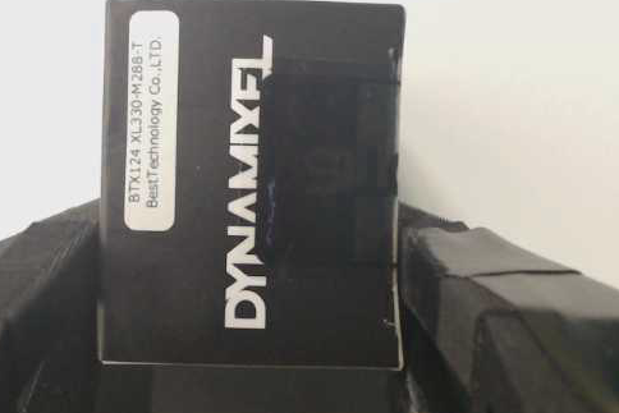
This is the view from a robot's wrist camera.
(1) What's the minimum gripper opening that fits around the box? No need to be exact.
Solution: Around 49 mm, I'd say.
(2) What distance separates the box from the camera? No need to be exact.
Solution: Estimated at 138 mm.
